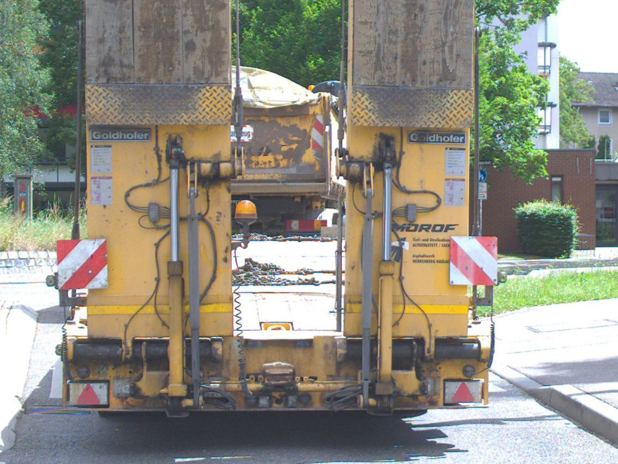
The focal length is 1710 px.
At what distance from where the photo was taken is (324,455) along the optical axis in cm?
1029

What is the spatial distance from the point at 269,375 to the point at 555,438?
6.82 feet

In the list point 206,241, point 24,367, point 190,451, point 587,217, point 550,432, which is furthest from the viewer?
point 587,217

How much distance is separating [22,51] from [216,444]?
49285 millimetres

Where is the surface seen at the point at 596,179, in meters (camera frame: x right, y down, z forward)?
(10.50, -1.90, 62.27)

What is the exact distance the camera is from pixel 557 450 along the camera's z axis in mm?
10332

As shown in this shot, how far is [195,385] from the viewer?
9682 mm

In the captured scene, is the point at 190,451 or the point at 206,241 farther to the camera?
the point at 190,451

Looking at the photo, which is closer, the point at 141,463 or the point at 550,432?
the point at 141,463

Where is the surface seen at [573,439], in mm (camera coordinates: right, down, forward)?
(1677, 1308, 10832)

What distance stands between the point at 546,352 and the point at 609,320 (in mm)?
3099

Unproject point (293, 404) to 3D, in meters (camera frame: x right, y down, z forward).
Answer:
(-0.09, 1.00, 10.02)

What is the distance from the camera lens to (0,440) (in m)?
10.3

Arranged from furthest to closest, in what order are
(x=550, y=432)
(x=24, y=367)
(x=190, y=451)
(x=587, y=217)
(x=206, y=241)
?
1. (x=587, y=217)
2. (x=24, y=367)
3. (x=550, y=432)
4. (x=190, y=451)
5. (x=206, y=241)

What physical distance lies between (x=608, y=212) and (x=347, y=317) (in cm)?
5284

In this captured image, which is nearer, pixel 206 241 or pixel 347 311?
pixel 206 241

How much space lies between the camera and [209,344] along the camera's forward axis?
31.8ft

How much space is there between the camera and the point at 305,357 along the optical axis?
10001mm

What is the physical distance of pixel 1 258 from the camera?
30680 mm

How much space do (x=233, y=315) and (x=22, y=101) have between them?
175 feet

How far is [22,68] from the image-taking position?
2211 inches

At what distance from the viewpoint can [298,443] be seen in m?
10.8

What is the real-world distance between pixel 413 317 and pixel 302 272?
4870mm
